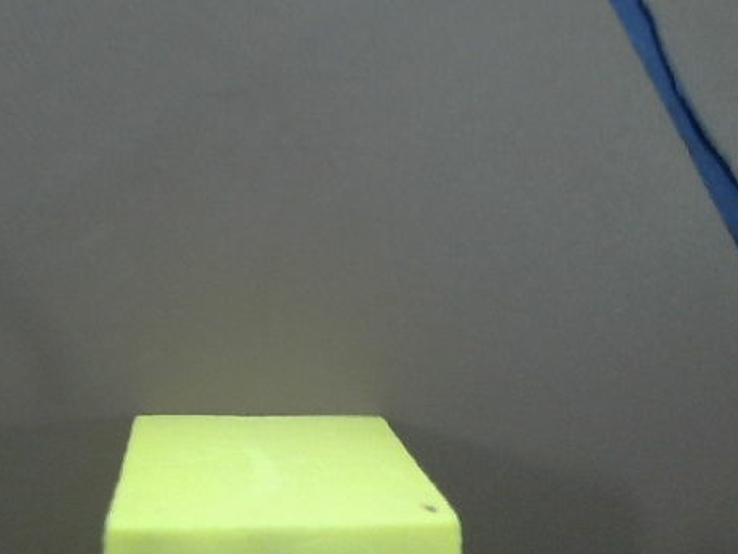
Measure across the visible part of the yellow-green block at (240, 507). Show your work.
Actual size ≈ 5.8 cm
Edge pixels: (112, 507), (449, 507)
Size in the image = 449 - 112 = 337 px
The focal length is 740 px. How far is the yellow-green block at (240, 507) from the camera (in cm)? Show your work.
Distance = focal length × actual size / size in the image = 740 × 5.8 / 337 = 12.7 cm
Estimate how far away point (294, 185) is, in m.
0.185
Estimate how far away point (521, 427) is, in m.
0.195
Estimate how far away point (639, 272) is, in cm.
19.7
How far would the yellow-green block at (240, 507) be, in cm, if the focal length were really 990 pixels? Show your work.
Distance = focal length × actual size / size in the image = 990 × 5.8 / 337 = 17.0 cm
